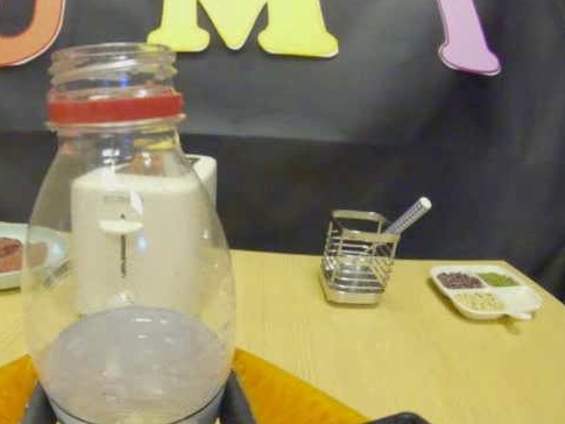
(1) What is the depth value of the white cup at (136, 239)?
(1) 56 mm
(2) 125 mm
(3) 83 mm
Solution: 3
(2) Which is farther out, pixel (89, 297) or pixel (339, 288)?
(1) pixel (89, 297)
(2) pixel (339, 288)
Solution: 2
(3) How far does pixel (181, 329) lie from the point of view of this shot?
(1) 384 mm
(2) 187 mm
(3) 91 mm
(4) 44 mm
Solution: 3
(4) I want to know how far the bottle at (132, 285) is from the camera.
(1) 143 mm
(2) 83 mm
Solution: 2
